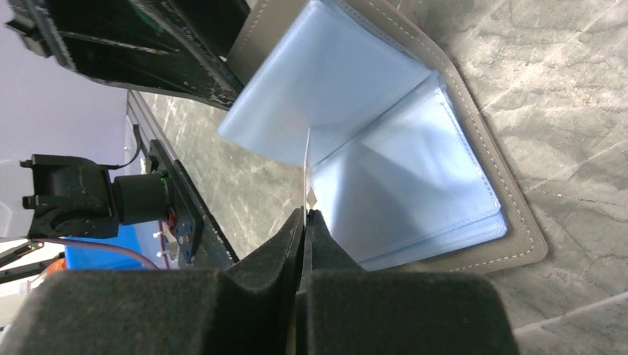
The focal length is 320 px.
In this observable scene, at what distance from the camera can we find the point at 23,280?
1095 millimetres

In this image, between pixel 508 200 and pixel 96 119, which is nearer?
pixel 508 200

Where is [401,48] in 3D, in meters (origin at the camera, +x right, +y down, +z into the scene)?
(0.032, -0.049, 0.124)

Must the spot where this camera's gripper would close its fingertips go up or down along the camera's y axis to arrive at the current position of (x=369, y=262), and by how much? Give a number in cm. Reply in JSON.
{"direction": "down", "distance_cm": 2.5}

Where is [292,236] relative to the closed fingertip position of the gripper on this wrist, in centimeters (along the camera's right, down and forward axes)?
(-0.3, 0.1, -4.4)

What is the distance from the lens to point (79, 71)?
0.145 metres

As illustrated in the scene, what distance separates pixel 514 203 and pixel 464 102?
0.044 m

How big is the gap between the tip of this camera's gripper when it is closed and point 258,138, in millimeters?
44

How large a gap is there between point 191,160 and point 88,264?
343mm

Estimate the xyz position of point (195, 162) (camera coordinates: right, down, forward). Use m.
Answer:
(-0.144, -0.016, 0.373)

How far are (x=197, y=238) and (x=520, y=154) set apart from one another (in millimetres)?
344

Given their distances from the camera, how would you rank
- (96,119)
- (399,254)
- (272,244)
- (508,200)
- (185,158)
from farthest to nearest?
(96,119), (185,158), (399,254), (508,200), (272,244)

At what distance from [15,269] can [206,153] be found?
4.001ft

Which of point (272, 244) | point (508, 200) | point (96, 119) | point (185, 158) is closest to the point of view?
point (272, 244)

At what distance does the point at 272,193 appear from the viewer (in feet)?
0.826

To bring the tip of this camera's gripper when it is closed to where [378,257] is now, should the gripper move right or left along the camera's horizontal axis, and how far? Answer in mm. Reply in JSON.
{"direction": "right", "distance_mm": 35}

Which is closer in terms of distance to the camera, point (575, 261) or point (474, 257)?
point (575, 261)

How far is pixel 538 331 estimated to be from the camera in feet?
0.388

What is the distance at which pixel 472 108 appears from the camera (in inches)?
5.07

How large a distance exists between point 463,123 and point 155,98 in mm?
476

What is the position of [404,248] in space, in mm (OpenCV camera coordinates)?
(39, 33, 147)

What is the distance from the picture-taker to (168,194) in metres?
0.405

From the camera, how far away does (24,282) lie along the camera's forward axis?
43.08 inches

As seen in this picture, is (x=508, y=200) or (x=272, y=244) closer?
(x=272, y=244)

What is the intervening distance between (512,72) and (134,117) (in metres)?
0.628

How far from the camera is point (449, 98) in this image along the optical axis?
5.15 inches

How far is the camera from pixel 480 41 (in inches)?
4.94
